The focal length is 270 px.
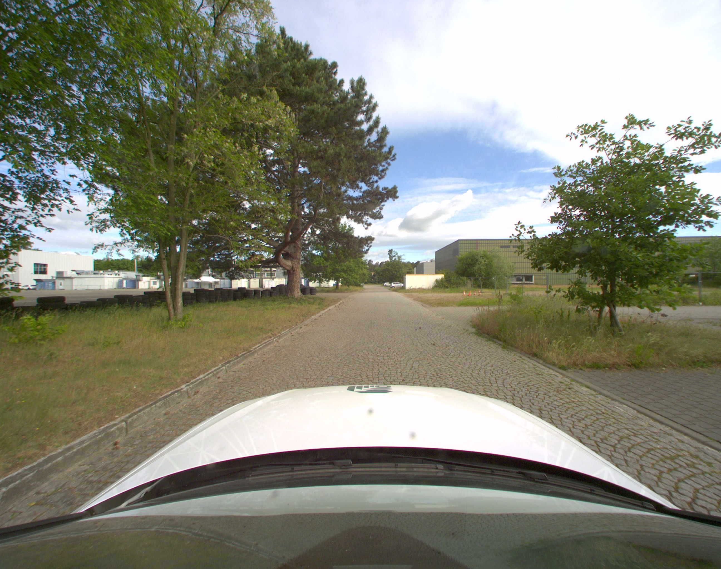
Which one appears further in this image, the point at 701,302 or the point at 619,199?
the point at 701,302

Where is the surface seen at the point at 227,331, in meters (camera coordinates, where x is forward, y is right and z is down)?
(7.16, -3.67, 1.27)

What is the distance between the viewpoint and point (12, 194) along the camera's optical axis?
5155 mm

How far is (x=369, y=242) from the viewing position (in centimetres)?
2377

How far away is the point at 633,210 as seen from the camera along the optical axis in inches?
250

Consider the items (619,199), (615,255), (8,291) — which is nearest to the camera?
(8,291)

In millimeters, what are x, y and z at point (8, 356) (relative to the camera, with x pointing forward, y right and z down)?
(4536, -5999, 1213)

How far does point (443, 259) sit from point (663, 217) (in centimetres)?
6641

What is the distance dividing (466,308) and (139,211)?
14.9 metres

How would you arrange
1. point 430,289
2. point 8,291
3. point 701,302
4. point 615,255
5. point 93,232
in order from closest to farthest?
point 8,291 < point 615,255 < point 93,232 < point 701,302 < point 430,289

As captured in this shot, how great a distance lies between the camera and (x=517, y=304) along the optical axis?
1127 centimetres

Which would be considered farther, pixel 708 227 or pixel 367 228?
pixel 367 228

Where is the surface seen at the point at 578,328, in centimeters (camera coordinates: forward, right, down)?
(673, 531, 112)

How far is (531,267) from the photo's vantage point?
771cm

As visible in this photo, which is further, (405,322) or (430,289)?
(430,289)

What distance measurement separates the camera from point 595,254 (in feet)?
20.7

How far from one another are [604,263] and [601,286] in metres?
1.16

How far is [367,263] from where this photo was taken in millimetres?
45795

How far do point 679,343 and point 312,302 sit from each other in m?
15.0

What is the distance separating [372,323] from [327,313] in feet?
14.5

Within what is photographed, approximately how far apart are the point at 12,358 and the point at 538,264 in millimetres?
11070

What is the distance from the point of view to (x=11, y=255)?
561 cm

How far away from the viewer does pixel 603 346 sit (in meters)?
5.48
